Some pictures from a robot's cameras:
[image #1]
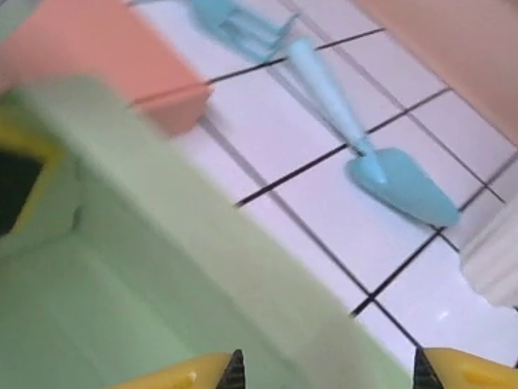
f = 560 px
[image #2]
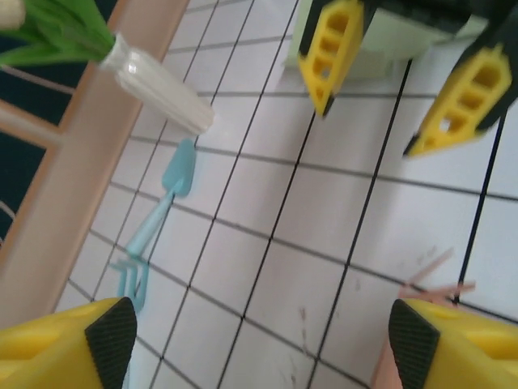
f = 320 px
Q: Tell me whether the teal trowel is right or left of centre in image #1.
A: right
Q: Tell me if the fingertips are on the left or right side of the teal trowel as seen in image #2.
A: right
